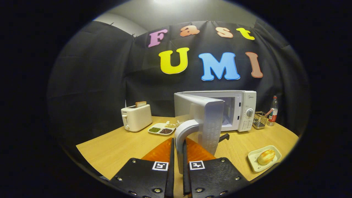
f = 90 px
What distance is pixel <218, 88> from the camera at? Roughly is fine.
I'd say 0.67 m.
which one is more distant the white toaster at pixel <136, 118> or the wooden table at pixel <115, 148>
The white toaster is the more distant one.
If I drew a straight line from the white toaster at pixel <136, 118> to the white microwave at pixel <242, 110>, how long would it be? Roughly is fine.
About 0.58 m, straight-line.
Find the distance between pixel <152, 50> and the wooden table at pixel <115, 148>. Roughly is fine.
I'd say 1.05 m.
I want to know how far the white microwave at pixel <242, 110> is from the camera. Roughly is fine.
0.35 m from the camera.
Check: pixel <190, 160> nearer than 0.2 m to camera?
Yes
